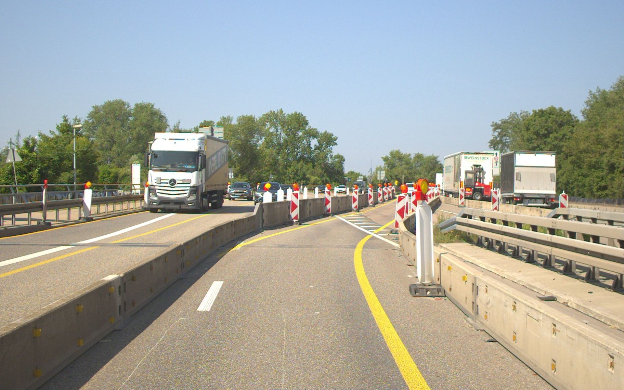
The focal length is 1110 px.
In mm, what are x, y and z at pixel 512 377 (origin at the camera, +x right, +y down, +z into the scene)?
(1584, 1453, 8720)

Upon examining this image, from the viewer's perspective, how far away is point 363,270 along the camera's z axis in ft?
61.8

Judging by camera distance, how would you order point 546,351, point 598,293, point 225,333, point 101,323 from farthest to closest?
point 598,293 > point 225,333 > point 101,323 > point 546,351

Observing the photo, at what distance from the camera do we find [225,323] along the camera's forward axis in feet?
38.6

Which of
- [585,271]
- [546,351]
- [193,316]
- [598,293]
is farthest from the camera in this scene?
[585,271]

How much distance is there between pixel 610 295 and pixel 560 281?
6.40ft

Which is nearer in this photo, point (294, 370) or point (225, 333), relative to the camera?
point (294, 370)

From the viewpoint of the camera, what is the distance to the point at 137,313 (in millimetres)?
11951

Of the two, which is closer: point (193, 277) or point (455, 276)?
point (455, 276)

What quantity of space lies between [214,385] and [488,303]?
408 centimetres

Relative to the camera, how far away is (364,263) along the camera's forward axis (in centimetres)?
2048

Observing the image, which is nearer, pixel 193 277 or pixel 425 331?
pixel 425 331

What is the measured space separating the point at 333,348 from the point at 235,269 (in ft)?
29.3

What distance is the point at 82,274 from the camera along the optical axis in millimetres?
17649

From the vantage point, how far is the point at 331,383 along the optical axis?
829 centimetres

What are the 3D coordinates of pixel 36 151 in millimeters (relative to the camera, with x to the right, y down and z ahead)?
(-14205, -2014, 57811)

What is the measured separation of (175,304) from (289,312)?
1.54m

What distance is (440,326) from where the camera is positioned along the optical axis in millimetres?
11648

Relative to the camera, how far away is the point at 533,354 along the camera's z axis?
9.16 metres

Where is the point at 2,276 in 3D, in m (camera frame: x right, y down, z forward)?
(-4.71, 1.30, 17.04)

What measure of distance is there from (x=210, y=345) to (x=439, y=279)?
5.52m

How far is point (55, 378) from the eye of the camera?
8.02 metres

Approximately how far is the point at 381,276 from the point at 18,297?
238 inches
